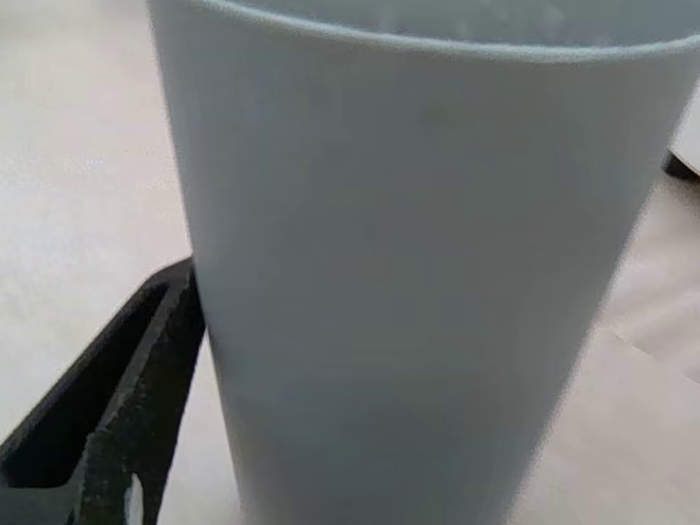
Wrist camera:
### What's the camera depth reading for the spot at (171,233) in cm? No need to be exact. Say it as you would aloud.
Twenty-eight centimetres.

### I need to know which is nearer the camera, the spot at (381,438) or the spot at (447,0).
The spot at (381,438).

### Find the distance between the spot at (112,213) and the camera. Report lengths in cm. No need to be exact. Say it as you would aloud.
Twenty-nine centimetres.

### Need the closer of the spot at (693,514) and the spot at (12,54) to the camera.
The spot at (693,514).

### Find the distance between the spot at (688,198) and the camera. Report lengths in cm. No need to be exact. Say it as you would aloud.
Thirty-two centimetres.

### Distance from the spot at (693,514) to the spot at (12,54) in cm? No need to be exact. Say it as you would aloud.
Forty-four centimetres.

### Determine the distance from the spot at (171,233) to the spot at (381,438). Report lengths in cm. No need to be exact. Say it as you would aloud.
Nineteen centimetres.

